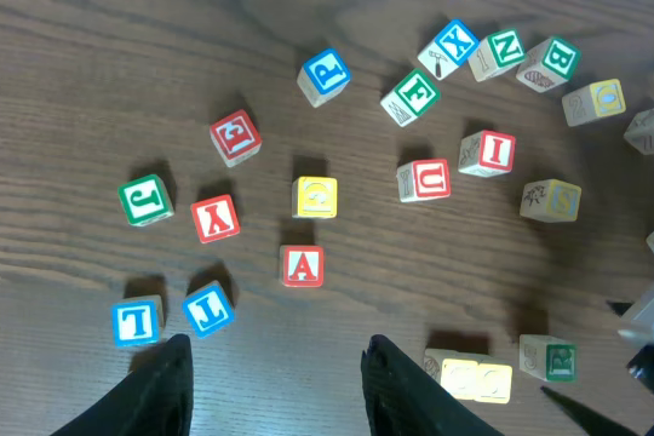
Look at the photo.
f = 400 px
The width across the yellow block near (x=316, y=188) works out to 32 mm.
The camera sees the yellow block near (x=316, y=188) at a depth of 301 mm.
